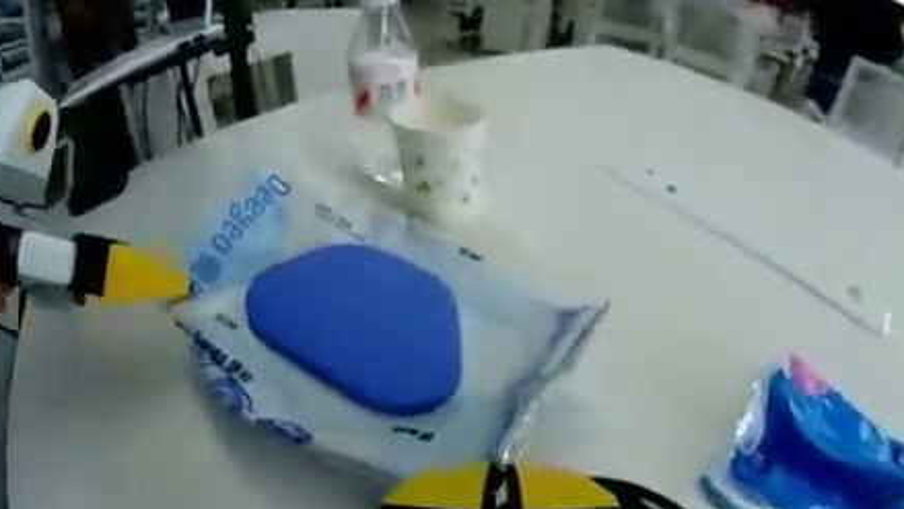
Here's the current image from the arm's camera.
Question: If a scanner moves across this frame left to right, which of the small blue packet at <795, 464> or the cup gets scanned earlier?
Answer: the cup

Question: Which way would you flick the bottle at <384, 52>, left or right from the camera's view, to shrink its gap to the small blue packet at <795, 464>?
Answer: right

Question: Which of the small blue packet at <795, 464> or the cup could a straight wire from the camera reach only using the longer length?
Answer: the cup

Question: Which fits the blank to make this false, closer to or farther from: 'the small blue packet at <795, 464> is ___ the camera than the bottle at <384, 52>'?
Answer: farther from

